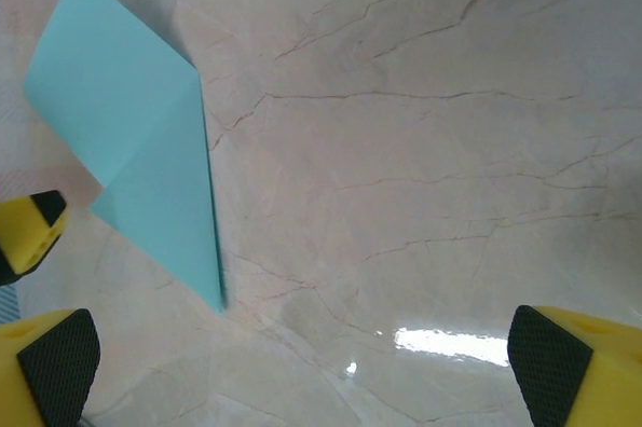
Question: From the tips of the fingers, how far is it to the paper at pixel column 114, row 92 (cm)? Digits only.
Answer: 20.1

